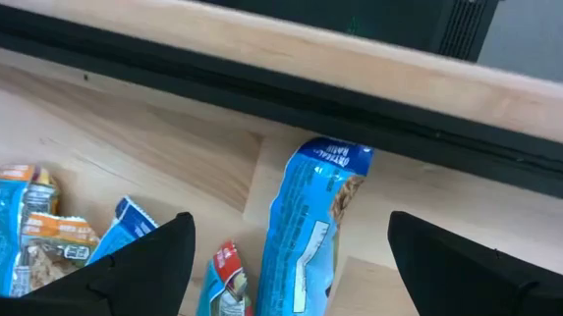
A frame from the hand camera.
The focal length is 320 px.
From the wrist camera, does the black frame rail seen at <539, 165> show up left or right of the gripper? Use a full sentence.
With respect to the fingers, the black frame rail seen at <539, 165> is located on the right.
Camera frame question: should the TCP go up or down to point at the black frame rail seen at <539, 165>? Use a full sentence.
To point straight at the black frame rail seen at <539, 165>, the robot's hand shifts in its camera picture up.
